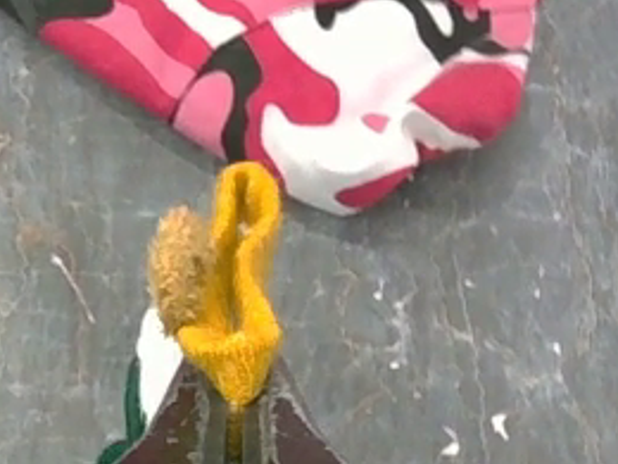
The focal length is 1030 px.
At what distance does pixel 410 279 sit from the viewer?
0.46 metres

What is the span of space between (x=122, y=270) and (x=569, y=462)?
0.685 ft

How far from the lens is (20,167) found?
17.20 inches

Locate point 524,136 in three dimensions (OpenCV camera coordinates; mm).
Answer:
(102, -45, 502)

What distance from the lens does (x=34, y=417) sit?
0.40 m

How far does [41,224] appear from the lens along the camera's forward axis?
1.411 feet

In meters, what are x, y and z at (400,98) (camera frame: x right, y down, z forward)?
(0.039, -0.058, 0.455)

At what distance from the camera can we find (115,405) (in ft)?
1.34

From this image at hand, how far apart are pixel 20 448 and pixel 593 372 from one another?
25.1cm

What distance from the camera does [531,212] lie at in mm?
488

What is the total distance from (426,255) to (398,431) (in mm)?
82

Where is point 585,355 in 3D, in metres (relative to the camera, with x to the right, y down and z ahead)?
(0.123, 0.056, 0.468)

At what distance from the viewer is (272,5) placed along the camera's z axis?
452mm

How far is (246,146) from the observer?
0.44 meters

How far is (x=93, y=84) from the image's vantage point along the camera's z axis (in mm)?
459
